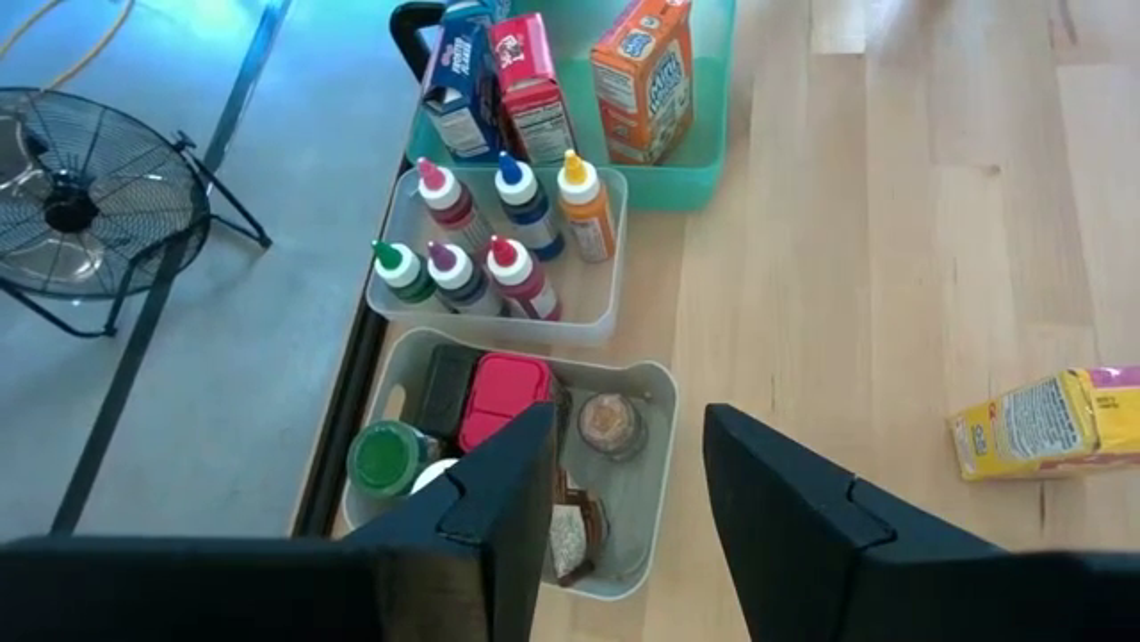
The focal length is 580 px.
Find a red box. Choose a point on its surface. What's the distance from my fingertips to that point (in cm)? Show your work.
Where the fingertips would meet: at (628, 428), depth ≈ 11.0 cm
Red box: at (524, 63), depth ≈ 40.0 cm
Ahead = object depth - fingertip depth = 40.0 - 11.0 = 29.0 cm
Right of the fingertips ≈ -4.5 cm
Down from the fingertips ≈ -20.2 cm
Total distance = √(ahead² + right² + down²) = √(29.0² + (-4.5)² + (-20.2)²) = 35.6 cm
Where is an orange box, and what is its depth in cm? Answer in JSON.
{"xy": [643, 52], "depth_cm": 38.8}
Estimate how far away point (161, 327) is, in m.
1.599
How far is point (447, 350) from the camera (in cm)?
37.6
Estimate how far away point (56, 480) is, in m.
1.481
